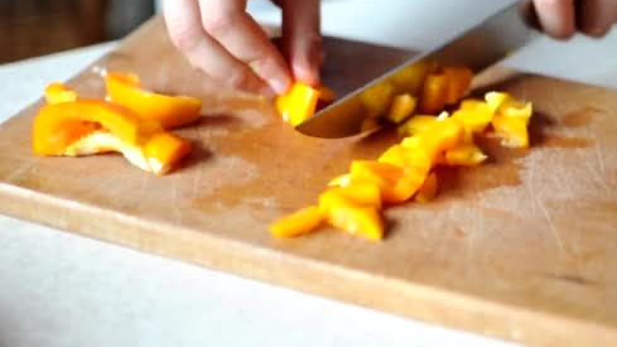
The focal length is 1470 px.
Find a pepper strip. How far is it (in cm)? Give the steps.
Position in the image: (76, 124)
Opposite edges: (33, 130), (139, 117)
Span in the image = √((139 − 33)² + (130 − 117)²) = 107 px
Actual span ≈ 6.3 cm
Depth = focal length × actual span ÷ span in the image = 1470 × 6.3 ÷ 107 = 86.6 cm
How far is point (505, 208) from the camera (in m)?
0.820
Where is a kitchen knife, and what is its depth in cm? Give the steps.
Position in the image: (415, 68)
Opposite edges: (302, 131), (534, 15)
Span in the image = √((534 − 302)² + (131 − 15)²) = 259 px
Actual span ≈ 16.3 cm
Depth = focal length × actual span ÷ span in the image = 1470 × 16.3 ÷ 259 = 92.5 cm
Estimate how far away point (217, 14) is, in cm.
87.8
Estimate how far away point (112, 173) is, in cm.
85.2
